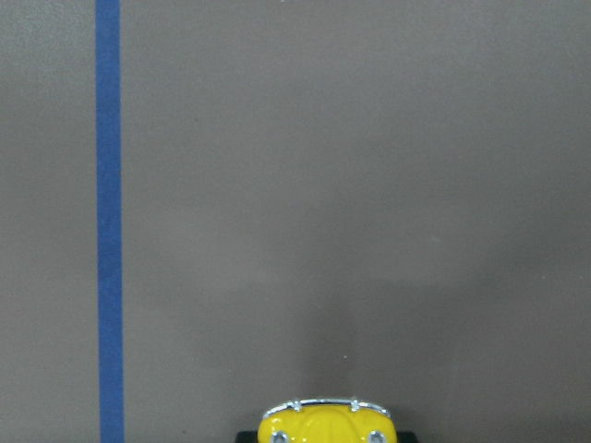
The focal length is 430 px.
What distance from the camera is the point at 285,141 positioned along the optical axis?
0.597ft

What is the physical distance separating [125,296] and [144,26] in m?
0.12

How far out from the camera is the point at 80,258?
0.18 meters

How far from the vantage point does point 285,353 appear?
18.3 centimetres

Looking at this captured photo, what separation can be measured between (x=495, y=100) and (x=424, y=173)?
0.143 ft

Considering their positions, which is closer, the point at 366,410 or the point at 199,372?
the point at 366,410

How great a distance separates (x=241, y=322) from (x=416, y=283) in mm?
76

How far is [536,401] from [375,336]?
0.249ft

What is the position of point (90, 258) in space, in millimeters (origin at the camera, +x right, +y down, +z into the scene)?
(-87, 15, 182)

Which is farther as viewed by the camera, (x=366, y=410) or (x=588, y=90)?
(x=588, y=90)

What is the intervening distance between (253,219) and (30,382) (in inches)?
4.66

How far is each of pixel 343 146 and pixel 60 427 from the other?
0.560 ft

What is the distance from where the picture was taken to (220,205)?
18.2 cm

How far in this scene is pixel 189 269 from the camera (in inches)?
7.18

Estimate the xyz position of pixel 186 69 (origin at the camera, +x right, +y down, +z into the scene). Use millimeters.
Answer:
(-46, -65, 181)

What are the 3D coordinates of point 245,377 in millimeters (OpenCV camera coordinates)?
(-22, 66, 183)

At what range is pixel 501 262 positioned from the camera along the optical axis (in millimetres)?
184

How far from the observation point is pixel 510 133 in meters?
0.18

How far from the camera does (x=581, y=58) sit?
0.18 metres

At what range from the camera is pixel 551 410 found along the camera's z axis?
7.28 inches
